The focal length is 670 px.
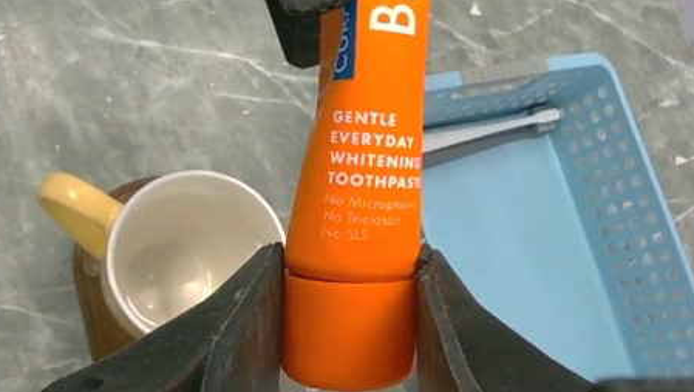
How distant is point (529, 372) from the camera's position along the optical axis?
3.11 inches

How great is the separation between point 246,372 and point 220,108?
0.381 m

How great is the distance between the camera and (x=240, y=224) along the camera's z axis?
1.112ft

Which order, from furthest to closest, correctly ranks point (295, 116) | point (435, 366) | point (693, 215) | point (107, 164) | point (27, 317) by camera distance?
point (693, 215)
point (295, 116)
point (107, 164)
point (27, 317)
point (435, 366)

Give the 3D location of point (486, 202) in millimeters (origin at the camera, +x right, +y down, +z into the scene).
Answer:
(111, 5, 528)

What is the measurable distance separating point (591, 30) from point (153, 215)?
47.4cm

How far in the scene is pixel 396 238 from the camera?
0.432 feet

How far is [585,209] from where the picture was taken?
1.820ft

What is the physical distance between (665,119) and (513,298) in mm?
268

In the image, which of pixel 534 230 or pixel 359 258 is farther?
pixel 534 230

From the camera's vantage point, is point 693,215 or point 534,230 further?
point 693,215

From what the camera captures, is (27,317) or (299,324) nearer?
(299,324)

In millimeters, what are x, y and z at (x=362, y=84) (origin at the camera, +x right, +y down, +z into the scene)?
(3, -22, 129)

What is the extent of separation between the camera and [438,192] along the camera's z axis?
514 mm

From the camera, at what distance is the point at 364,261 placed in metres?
0.130

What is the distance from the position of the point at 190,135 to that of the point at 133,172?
4.5 centimetres

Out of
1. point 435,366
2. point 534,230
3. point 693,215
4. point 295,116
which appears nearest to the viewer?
point 435,366

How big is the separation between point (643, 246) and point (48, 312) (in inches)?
16.56

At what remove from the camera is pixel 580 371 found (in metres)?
0.524

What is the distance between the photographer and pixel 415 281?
0.132 metres

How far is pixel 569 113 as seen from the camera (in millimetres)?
546

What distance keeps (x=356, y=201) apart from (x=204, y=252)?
26.7cm

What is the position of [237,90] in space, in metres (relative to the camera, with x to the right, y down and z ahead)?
(-0.076, -0.074, 0.470)
